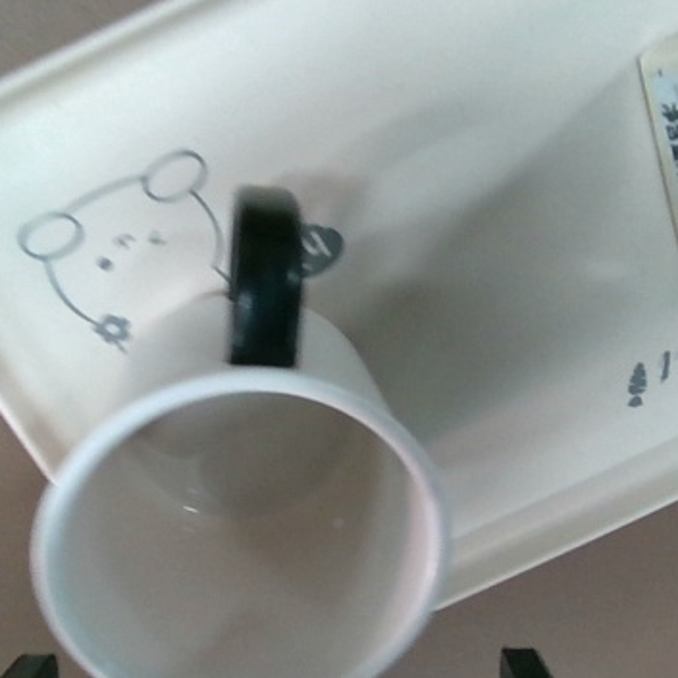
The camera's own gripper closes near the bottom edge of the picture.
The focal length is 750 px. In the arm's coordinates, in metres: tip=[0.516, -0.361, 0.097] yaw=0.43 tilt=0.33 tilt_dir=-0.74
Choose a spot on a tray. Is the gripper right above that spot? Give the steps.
Tray: pixel (426, 74)
Spot straight below the gripper: (261, 458)
Offset right in the image ≈ 0.055 m
Offset up in the image ≈ 0.120 m
Image right, in the arm's axes = (cos(yaw), sin(yaw)) = (cos(0.43), sin(0.43)) = (0.909, 0.417)
Image up, in the arm's axes = (-sin(yaw), cos(yaw)) = (-0.417, 0.909)
Move = offset right × image right + offset up × image up = 0.055 × (0.909, 0.417) + 0.120 × (-0.417, 0.909) = (0.000, 0.132) m
Target = tip + move = (0.516, -0.361) + (0.000, 0.132) = (0.516, -0.229) m
Length of the move = √(0.000² + 0.132²) = 0.132 m
Lined up (within 0.02 m)? 0.132 ≥ 0.02, so no
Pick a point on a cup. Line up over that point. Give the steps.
Cup: pixel (241, 542)
Spot straight below the gripper: (261, 458)
Offset right in the image ≈ -0.009 m
Offset up in the image ≈ -0.024 m
Image right, in the arm's axes = (cos(yaw), sin(yaw)) = (cos(0.43), sin(0.43)) = (0.909, 0.417)
Image up, in the arm's axes = (-sin(yaw), cos(yaw)) = (-0.417, 0.909)
Move = offset right × image right + offset up × image up = -0.009 × (0.909, 0.417) + (-0.024) × (-0.417, 0.909) = (0.002, -0.026) m
Target = tip + move = (0.516, -0.361) + (0.002, -0.026) = (0.518, -0.387) m
Length of the move = √(0.002² + (-0.026)²) = 0.026 m
Lined up before moving (within 0.02 m)? 0.026 ≥ 0.02, so no
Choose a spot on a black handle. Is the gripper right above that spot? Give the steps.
Black handle: pixel (268, 251)
Spot straight below the gripper: (261, 458)
Offset right in the image ≈ 0.003 m
Offset up in the image ≈ 0.085 m
Image right, in the arm's axes = (cos(yaw), sin(yaw)) = (cos(0.43), sin(0.43)) = (0.909, 0.417)
Image up, in the arm's axes = (-sin(yaw), cos(yaw)) = (-0.417, 0.909)
Move = offset right × image right + offset up × image up = 0.003 × (0.909, 0.417) + 0.085 × (-0.417, 0.909) = (-0.033, 0.079) m
Target = tip + move = (0.516, -0.361) + (-0.033, 0.079) = (0.483, -0.282) m
Length of the move = √((-0.033)² + 0.079²) = 0.086 m
Lined up (within 0.02 m)? 0.086 ≥ 0.02, so no
